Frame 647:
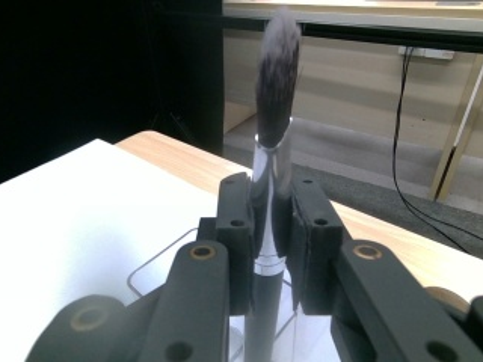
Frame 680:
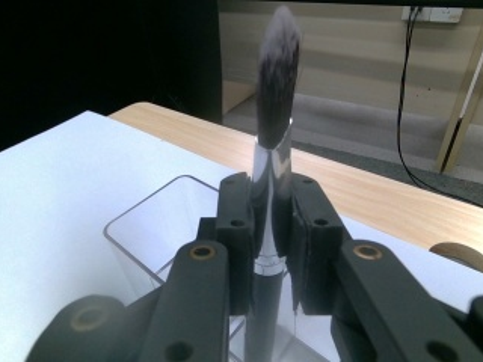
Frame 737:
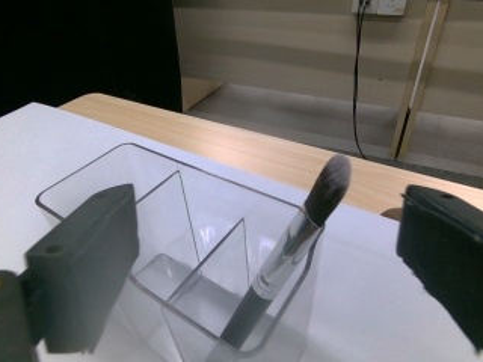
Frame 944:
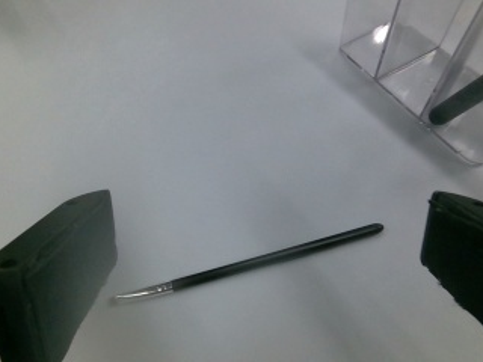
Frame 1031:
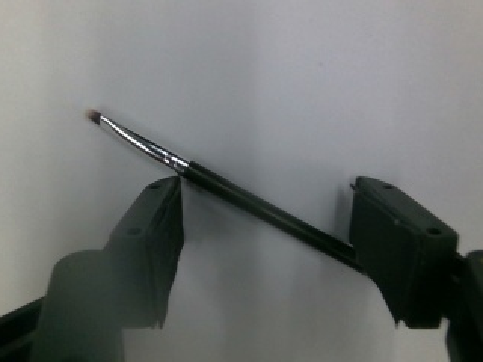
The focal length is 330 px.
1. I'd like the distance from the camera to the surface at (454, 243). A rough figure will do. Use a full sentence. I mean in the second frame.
From the lens, the surface at (454, 243) is about 29 cm away.
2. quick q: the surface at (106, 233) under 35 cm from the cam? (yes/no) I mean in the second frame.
Yes.
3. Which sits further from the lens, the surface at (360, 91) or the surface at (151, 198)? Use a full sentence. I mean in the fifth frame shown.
Measured from the camera, the farther of the surface at (151, 198) and the surface at (360, 91) is the surface at (360, 91).
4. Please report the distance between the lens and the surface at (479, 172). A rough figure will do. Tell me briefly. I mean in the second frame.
The scene depth at the surface at (479, 172) is 133 cm.
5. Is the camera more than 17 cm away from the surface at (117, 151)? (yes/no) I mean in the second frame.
Yes.
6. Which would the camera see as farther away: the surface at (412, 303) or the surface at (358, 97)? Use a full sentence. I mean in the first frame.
Comparing how far the surface at (412, 303) and the surface at (358, 97) are from the camera, the farther is the surface at (358, 97).
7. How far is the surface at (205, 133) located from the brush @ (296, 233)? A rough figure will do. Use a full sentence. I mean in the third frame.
The straight-line distance between the surface at (205, 133) and the brush @ (296, 233) is 33 cm.
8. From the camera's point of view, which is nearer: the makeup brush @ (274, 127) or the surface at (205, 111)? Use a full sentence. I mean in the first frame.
Of the makeup brush @ (274, 127) and the surface at (205, 111), the lower depth value goes to the makeup brush @ (274, 127).
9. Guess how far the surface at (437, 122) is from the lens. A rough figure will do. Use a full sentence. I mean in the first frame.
The distance from the camera to the surface at (437, 122) is 123 cm.
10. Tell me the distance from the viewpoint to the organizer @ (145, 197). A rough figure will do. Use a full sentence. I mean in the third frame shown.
The range from the camera to the organizer @ (145, 197) is 16 cm.
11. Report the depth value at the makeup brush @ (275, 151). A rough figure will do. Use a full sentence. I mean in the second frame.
From the lens, the makeup brush @ (275, 151) is about 8 cm away.
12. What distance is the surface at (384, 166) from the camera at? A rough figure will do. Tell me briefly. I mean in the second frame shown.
The surface at (384, 166) is at a depth of 153 cm.
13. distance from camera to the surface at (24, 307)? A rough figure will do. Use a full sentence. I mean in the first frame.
The image puts the surface at (24, 307) at a depth of 30 cm.
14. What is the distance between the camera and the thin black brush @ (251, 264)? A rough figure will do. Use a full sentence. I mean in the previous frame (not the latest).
Relative to the camera, the thin black brush @ (251, 264) sits at a depth of 17 cm.
